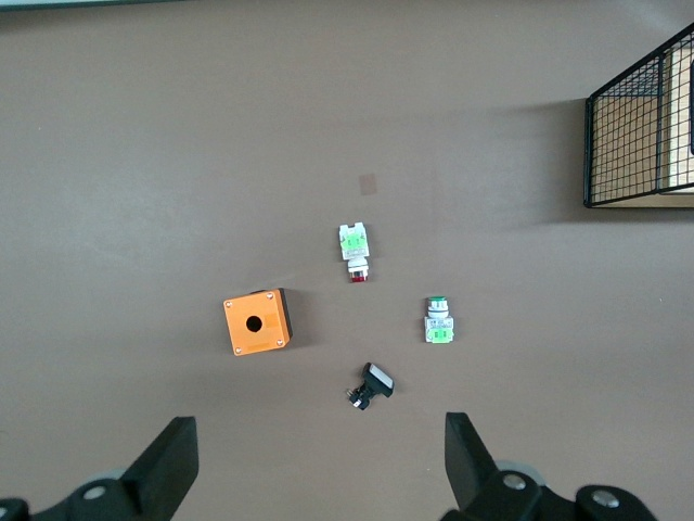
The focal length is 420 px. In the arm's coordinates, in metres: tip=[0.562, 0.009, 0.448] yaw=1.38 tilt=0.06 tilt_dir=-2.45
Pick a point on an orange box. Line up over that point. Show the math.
Orange box: pixel (258, 322)
Going straight down, the gripper lands at: (359, 292)
Gap right in the image ≈ -0.134 m
Gap up in the image ≈ -0.032 m
Image right, in the arm's axes = (cos(yaw), sin(yaw)) = (cos(1.38), sin(1.38)) = (0.190, 0.982)
Image up, in the arm's axes = (-sin(yaw), cos(yaw)) = (-0.982, 0.190)
Move = gap right * image right + gap up * image up = -0.134 * (0.190, 0.982) + (-0.032) * (-0.982, 0.190) = (0.006, -0.138) m
Goal = tip + move = (0.562, 0.009) + (0.006, -0.138) = (0.568, -0.129) m
Distance to move = sqrt(0.006^2 + (-0.138)^2) = 0.138 m
Lined up before moving (within 0.02 m)? 0.138 >= 0.02, so no
